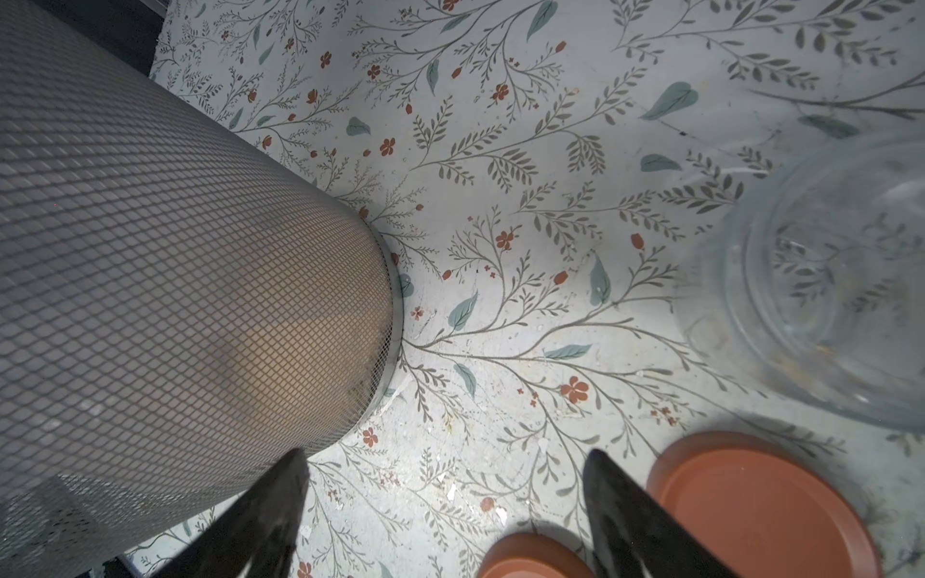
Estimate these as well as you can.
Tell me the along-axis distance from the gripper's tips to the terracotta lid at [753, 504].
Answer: 3.2 centimeters
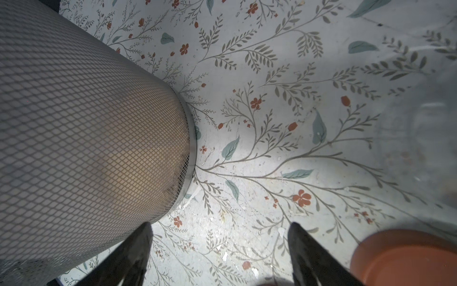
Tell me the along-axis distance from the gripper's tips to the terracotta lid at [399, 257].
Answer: 0.6 centimeters
